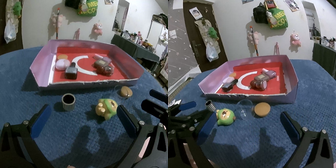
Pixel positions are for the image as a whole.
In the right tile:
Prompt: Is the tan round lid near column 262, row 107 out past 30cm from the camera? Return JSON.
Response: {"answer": false}

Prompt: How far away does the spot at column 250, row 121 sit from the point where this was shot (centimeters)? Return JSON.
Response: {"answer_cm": 17.0}

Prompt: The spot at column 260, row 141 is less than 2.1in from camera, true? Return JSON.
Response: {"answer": false}

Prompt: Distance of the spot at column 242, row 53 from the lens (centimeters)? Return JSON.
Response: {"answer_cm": 152.9}

